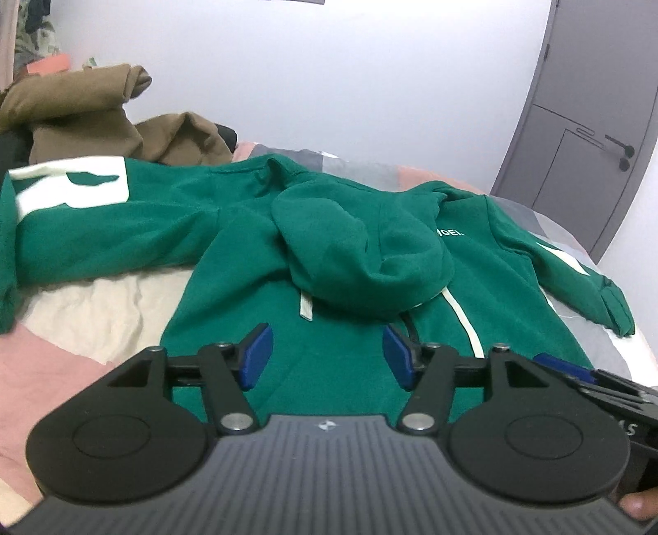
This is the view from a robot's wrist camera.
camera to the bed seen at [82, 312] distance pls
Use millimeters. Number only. 264
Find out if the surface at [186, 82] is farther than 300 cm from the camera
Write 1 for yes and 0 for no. 0
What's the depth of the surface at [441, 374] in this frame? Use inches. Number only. 3.3
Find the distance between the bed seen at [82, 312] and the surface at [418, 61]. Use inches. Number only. 69.9
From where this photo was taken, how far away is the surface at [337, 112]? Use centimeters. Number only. 154.5
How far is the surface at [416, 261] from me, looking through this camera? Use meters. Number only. 0.321
